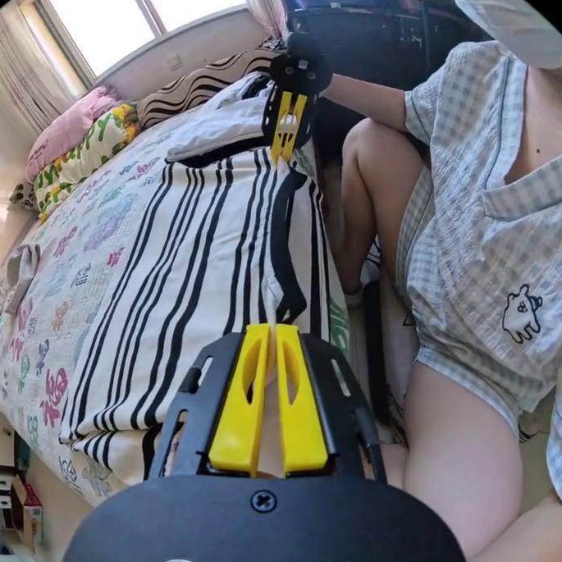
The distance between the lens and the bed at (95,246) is 0.441 m.
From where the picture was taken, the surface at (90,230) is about 0.509 m away.
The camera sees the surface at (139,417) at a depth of 0.173 m.
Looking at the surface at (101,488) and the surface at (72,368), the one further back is the surface at (72,368).
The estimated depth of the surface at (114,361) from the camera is 0.243 m.
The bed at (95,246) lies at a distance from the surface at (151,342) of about 0.383 m.
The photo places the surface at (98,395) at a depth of 0.215 m.
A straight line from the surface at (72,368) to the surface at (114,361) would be 0.137 m long.
